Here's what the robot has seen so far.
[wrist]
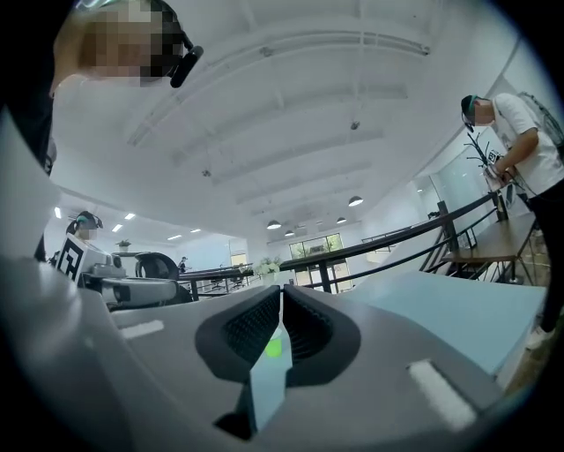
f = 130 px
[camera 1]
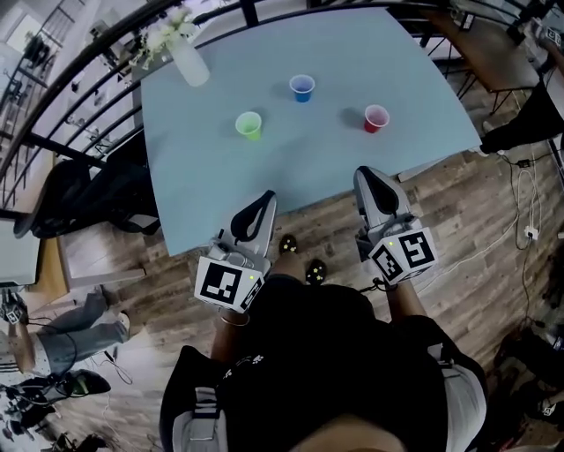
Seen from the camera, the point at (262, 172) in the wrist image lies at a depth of 13.1 ft.
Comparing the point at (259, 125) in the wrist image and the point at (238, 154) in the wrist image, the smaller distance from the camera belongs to the point at (259, 125) in the wrist image.
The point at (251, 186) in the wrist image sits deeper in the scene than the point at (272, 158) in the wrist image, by 3.3 ft.
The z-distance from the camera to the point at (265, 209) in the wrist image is 20.5 ft.
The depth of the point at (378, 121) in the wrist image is 8.3 ft.
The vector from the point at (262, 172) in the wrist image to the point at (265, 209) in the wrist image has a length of 8.1 ft.
